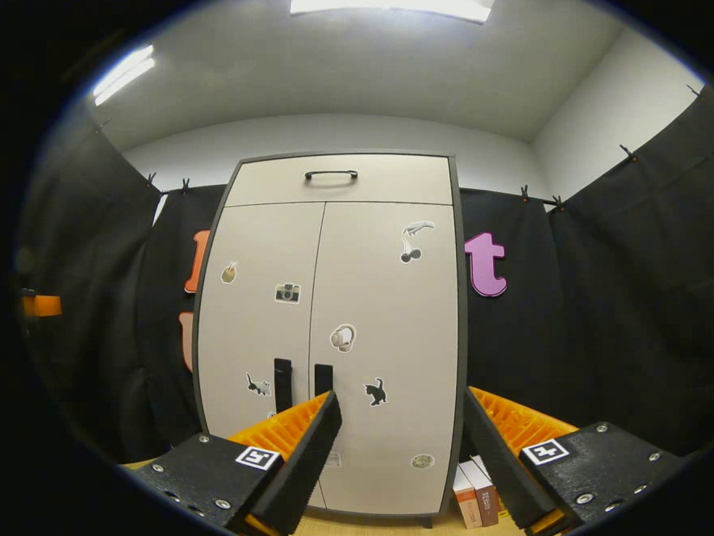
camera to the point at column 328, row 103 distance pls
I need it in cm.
178.6 cm
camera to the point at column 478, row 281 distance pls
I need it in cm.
88.4 cm
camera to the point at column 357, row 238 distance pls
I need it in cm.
47.8 cm
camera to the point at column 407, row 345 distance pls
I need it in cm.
40.4 cm
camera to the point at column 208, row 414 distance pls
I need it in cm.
38.4 cm
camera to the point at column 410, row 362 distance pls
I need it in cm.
39.5 cm
